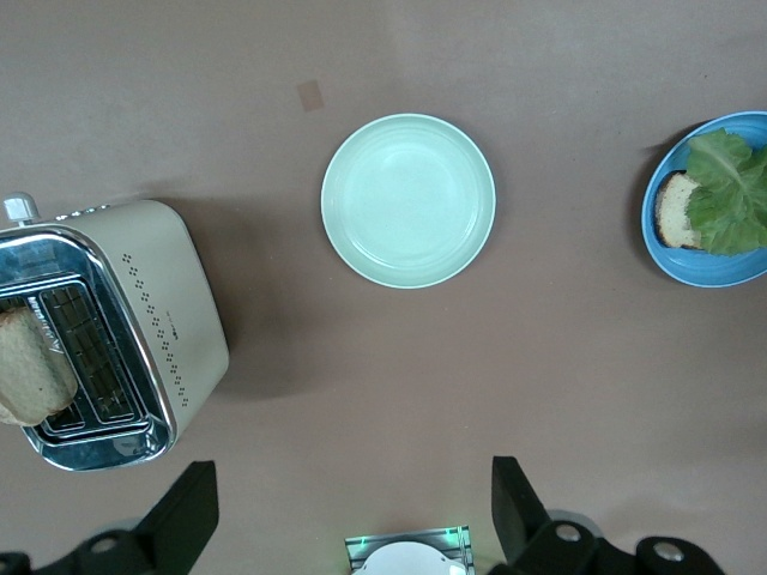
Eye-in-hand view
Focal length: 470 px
Locate any toast and estimate the distance from the camera (centimetres).

(30, 364), 42 cm

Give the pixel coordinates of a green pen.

Not in view.

